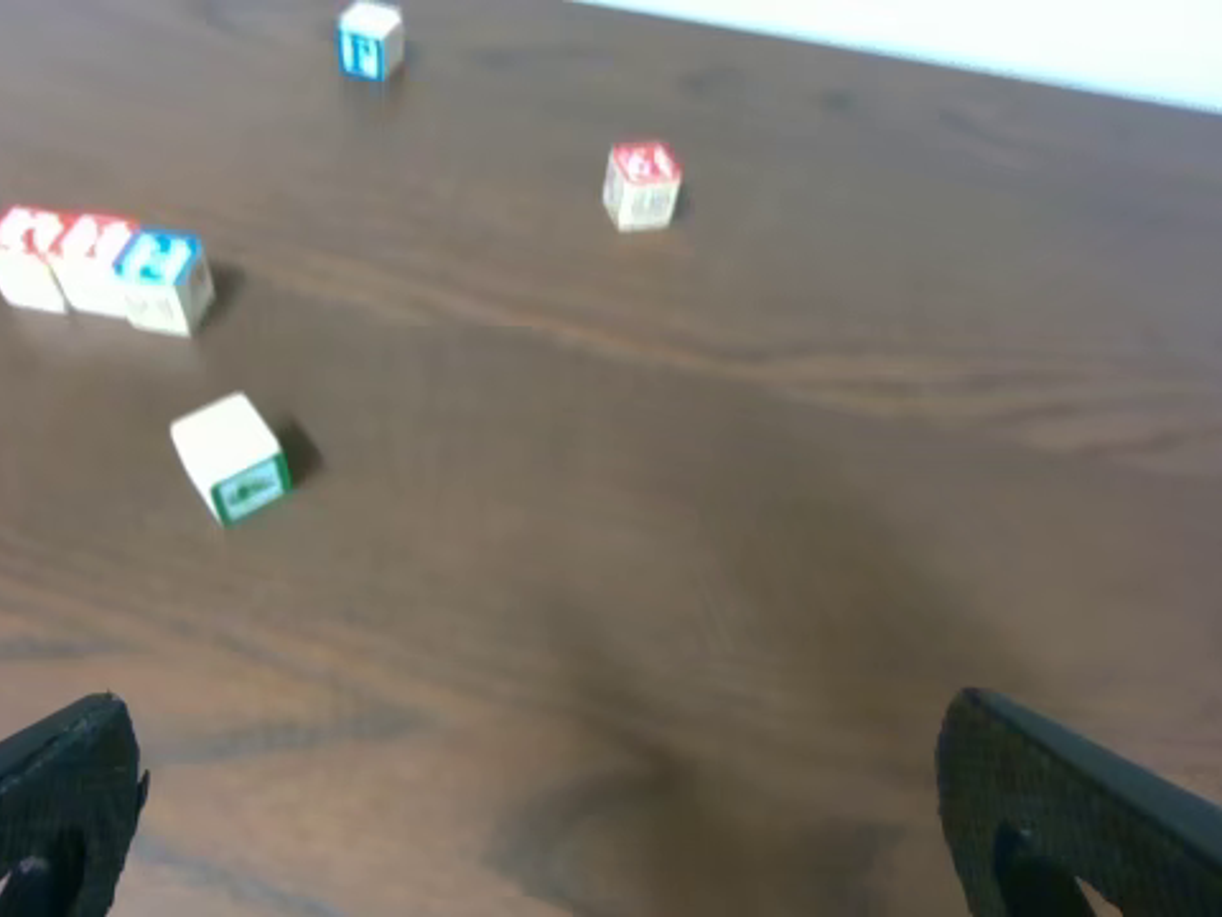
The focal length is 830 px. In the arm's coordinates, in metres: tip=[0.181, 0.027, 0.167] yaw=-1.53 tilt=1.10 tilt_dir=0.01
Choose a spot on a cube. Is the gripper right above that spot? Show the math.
Cube: pixel (21, 261)
Spot straight below the gripper: below the image
Gap right in the image ≈ -0.209 m
Gap up in the image ≈ 0.252 m
Image right, in the arm's axes = (cos(yaw), sin(yaw)) = (cos(-1.53), sin(-1.53)) = (0.041, -0.999)
Image up, in the arm's axes = (-sin(yaw), cos(yaw)) = (0.999, 0.041)
Move = gap right * image right + gap up * image up = -0.209 * (0.041, -0.999) + 0.252 * (0.999, 0.041) = (0.243, 0.219) m
New position = tip + move = (0.181, 0.027) + (0.243, 0.219) = (0.424, 0.246) m
Distance to move = sqrt(0.243^2 + 0.219^2) = 0.327 m
Lined up (within 0.02 m)? 0.327 >= 0.02, so no
